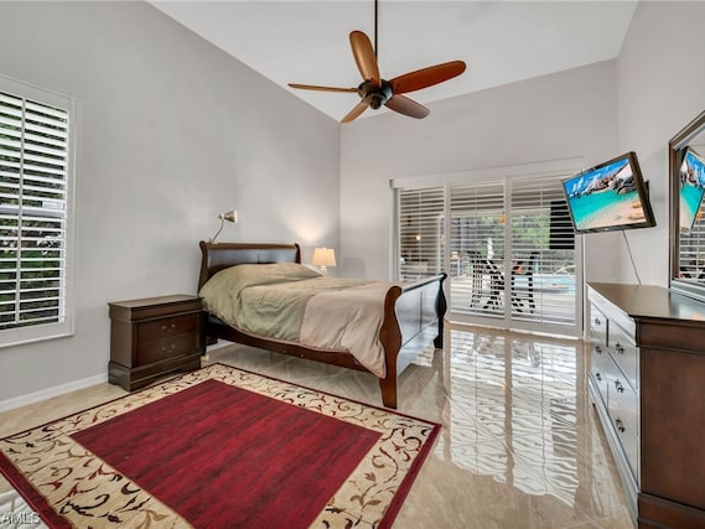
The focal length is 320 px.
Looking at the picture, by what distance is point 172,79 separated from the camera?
330 cm

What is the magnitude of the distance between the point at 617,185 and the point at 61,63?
445 centimetres

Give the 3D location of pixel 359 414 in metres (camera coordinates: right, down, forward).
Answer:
(0.05, 1.05, 2.26)

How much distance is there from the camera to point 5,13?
2260mm

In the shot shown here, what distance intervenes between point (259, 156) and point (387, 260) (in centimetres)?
261

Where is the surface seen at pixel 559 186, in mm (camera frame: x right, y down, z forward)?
(2753, -1037, 4256)

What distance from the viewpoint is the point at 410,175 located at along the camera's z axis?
210 inches

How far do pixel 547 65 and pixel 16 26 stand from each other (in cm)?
525

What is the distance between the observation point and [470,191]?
16.0ft

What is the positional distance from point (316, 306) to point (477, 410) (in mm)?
1444

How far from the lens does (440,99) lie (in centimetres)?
500

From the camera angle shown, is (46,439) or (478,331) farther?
(478,331)

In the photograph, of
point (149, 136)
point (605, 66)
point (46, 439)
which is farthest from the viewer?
point (605, 66)

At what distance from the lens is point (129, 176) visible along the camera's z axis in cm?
295

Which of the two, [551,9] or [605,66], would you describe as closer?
[551,9]

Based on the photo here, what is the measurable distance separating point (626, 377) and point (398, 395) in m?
1.53

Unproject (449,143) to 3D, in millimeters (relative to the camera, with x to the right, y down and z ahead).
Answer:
(1504, -1885, 4983)

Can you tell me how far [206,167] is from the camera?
3.64m

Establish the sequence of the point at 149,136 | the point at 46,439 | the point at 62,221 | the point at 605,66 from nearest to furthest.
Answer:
the point at 46,439 → the point at 62,221 → the point at 149,136 → the point at 605,66

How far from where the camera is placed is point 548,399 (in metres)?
2.48

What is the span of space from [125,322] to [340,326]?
1774 millimetres

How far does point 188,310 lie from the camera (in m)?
3.02

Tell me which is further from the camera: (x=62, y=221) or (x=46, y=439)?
(x=62, y=221)
